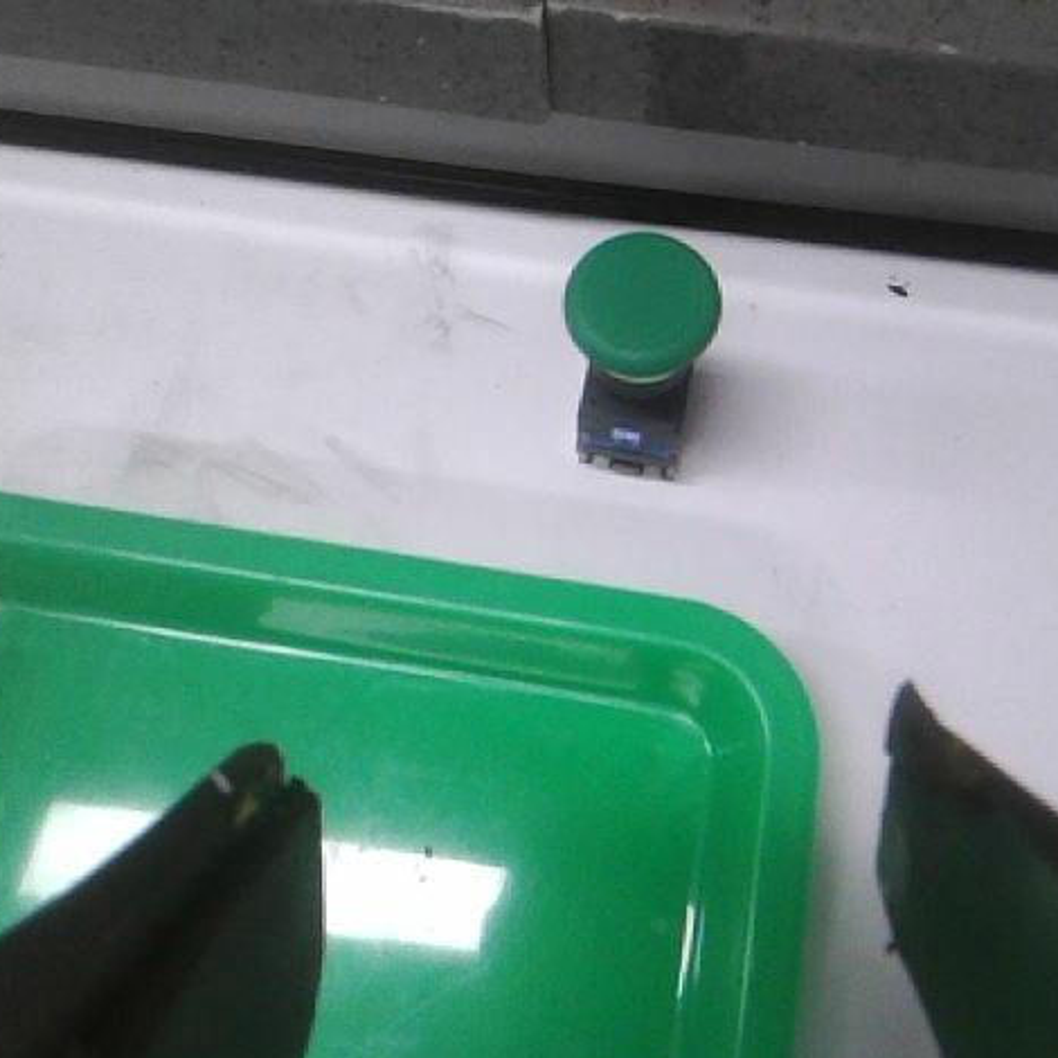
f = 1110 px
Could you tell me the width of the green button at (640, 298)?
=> My estimate is 3.6 centimetres.
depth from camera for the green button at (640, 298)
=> 26.3 centimetres.
